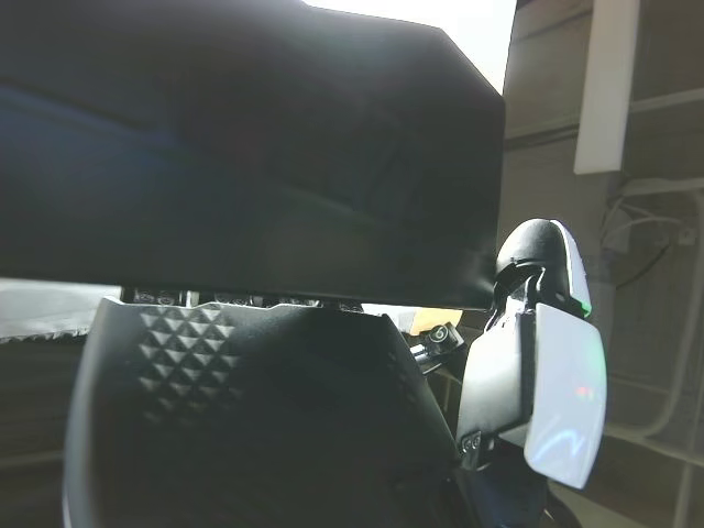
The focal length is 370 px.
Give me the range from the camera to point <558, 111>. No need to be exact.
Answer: Maybe 219 cm.
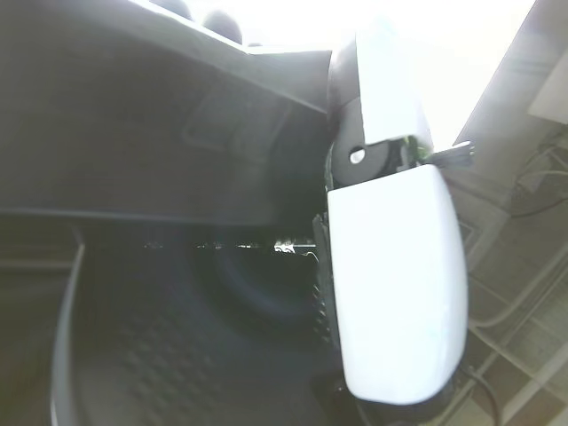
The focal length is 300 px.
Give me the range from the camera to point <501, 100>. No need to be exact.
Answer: Maybe 194 cm.
